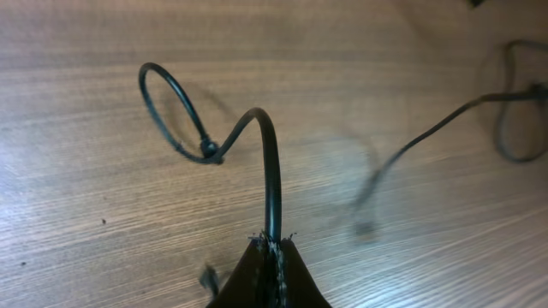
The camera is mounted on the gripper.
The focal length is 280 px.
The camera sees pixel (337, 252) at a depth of 324 mm.
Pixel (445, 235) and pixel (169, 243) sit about 364 mm from each other.
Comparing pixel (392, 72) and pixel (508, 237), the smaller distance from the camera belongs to pixel (392, 72).
